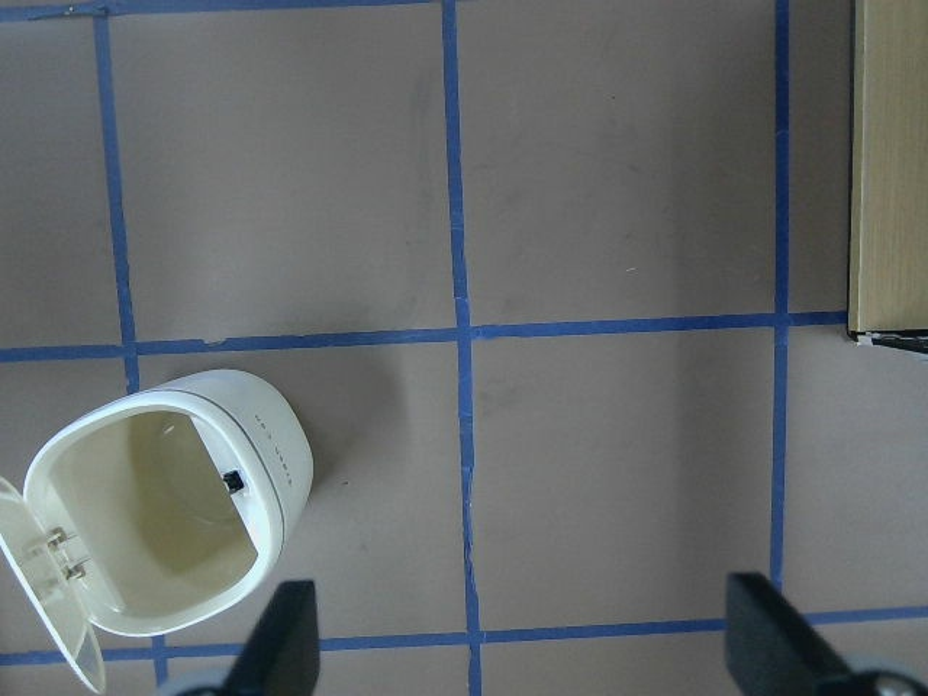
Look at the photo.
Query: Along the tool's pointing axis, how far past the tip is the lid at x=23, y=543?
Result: About 17.1 cm
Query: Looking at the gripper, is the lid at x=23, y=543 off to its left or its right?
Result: Left
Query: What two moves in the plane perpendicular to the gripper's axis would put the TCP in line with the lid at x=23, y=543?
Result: 23.5 cm to the left; 5.5 cm down
